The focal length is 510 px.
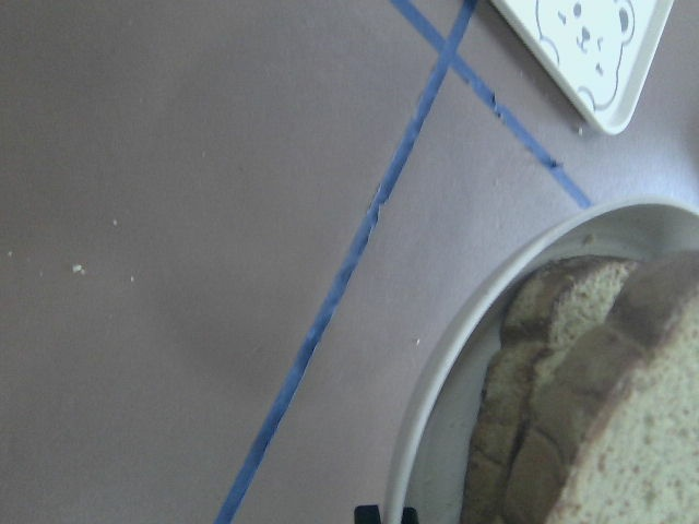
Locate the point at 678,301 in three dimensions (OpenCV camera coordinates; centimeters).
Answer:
(8.9, 1.0, 13.6)

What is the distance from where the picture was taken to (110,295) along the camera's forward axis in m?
0.22

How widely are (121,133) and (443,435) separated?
0.571 ft

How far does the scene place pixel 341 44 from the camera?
26.3cm

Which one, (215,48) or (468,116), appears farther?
(468,116)

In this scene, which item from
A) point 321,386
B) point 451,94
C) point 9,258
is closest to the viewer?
point 9,258

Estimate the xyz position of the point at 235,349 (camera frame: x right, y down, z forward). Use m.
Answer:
(-0.057, 0.042, 0.251)

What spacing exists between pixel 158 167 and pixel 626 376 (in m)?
0.19

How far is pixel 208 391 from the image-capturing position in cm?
24.6

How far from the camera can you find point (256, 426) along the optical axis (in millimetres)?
262

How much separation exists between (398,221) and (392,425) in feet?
0.41

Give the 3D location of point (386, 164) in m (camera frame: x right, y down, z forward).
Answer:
(0.020, -0.057, 0.287)

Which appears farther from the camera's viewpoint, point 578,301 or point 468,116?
point 468,116

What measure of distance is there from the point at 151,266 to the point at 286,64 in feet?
0.38

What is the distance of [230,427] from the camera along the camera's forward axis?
25.5cm

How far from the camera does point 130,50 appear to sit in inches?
8.28

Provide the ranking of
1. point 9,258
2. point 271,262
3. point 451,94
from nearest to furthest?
point 9,258, point 271,262, point 451,94

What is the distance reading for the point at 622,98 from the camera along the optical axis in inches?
15.74

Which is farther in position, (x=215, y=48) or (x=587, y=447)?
(x=215, y=48)

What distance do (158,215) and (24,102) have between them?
65 mm

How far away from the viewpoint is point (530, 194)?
356 millimetres

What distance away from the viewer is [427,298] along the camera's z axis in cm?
31.6

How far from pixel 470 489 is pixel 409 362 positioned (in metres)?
0.15
